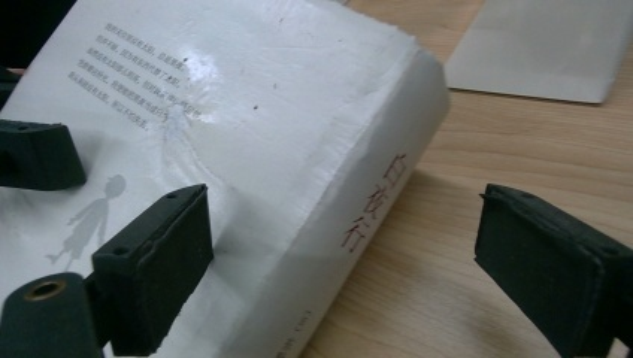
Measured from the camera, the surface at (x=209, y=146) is 125 mm away.
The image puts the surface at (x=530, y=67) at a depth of 184 mm.
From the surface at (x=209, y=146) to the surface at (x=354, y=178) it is 57 mm.
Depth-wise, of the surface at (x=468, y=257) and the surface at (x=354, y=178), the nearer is the surface at (x=354, y=178).
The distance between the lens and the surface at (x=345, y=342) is 134 mm.
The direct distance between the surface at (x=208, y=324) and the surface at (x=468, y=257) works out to 106 mm.
